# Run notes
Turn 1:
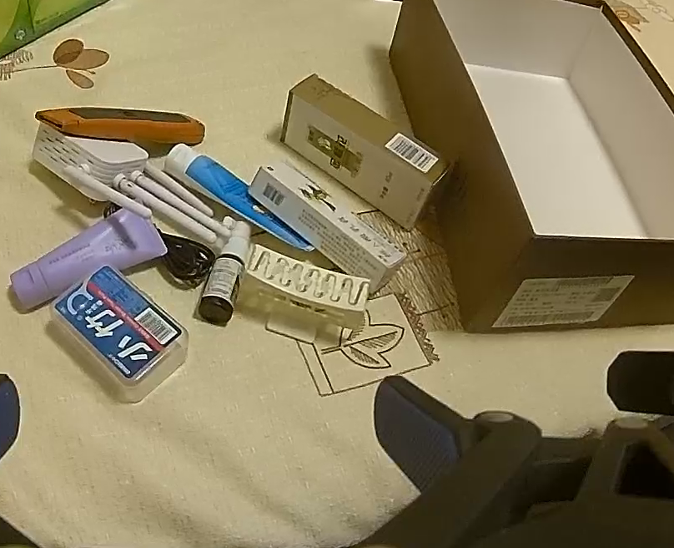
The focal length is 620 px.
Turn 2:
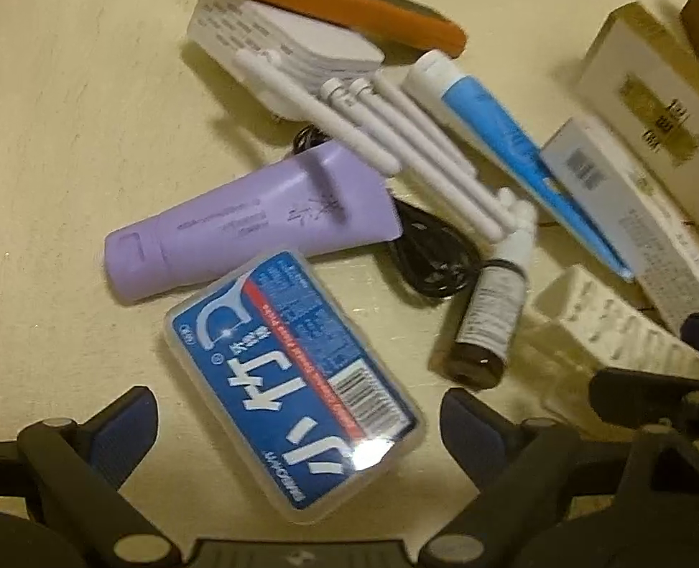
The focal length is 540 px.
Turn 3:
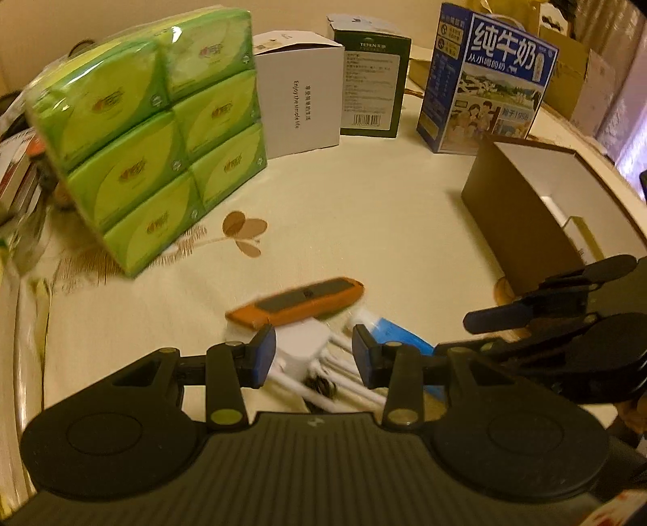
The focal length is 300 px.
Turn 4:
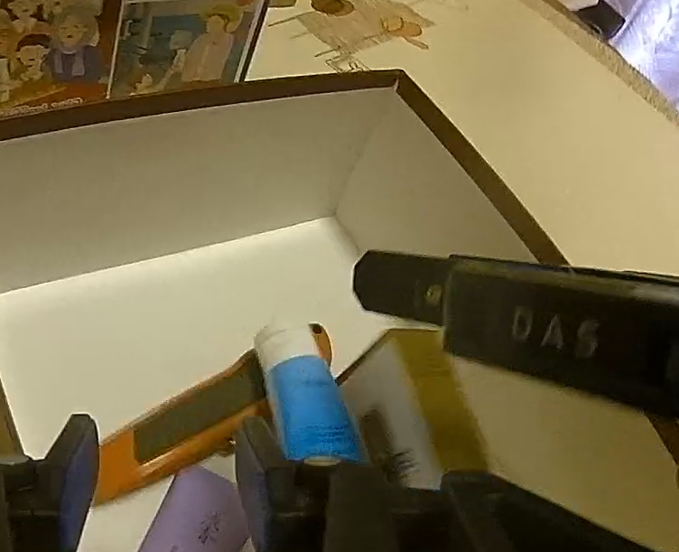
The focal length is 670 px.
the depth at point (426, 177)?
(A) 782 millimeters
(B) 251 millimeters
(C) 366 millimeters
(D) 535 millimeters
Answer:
(C)
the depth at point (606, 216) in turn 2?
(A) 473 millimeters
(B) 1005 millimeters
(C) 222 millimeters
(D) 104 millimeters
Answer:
(C)
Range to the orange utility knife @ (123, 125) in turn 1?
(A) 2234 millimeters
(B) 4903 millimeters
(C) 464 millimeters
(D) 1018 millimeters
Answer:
(C)
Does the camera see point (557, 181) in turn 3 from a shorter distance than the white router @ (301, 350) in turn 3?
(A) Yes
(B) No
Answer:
(B)
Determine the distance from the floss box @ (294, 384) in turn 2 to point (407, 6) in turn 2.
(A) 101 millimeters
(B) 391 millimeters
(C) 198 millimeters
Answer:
(C)
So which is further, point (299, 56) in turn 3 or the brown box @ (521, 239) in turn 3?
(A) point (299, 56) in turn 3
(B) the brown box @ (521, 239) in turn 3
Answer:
(A)
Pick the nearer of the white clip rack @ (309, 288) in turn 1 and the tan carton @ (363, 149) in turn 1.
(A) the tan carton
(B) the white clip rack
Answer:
(B)
